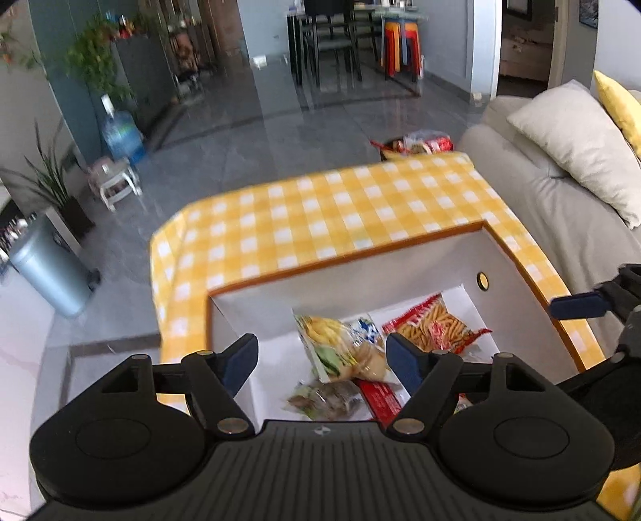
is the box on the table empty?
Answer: No, it has packets in it.
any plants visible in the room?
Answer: Yes, there are green plants on the left side.
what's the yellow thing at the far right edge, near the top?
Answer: A yellow cushion.
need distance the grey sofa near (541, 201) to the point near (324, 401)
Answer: approximately 61.0 centimetres
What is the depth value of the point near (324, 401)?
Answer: approximately 25.9 centimetres
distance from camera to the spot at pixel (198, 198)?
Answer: approximately 132.3 centimetres
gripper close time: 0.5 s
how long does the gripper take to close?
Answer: The gripper close time is 0.5 s.
